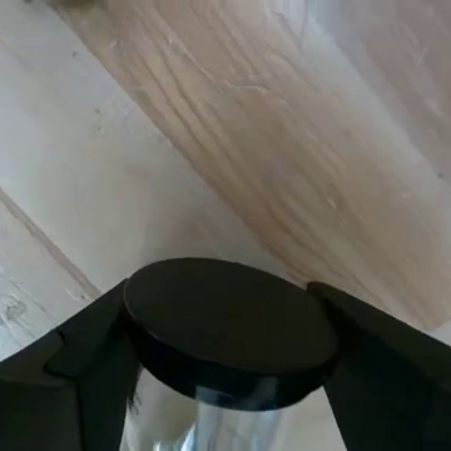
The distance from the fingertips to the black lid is 3 cm.
